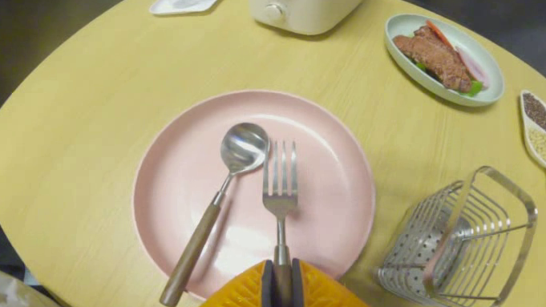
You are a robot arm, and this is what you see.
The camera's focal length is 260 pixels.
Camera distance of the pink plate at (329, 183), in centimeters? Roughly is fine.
23

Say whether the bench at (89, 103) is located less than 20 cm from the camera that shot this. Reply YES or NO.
NO

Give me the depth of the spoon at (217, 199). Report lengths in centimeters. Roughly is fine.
20

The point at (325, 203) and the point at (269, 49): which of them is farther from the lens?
point at (269, 49)

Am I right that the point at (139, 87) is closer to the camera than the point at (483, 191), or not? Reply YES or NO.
NO

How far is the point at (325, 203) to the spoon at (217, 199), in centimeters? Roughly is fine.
9

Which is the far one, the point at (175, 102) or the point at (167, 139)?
point at (175, 102)

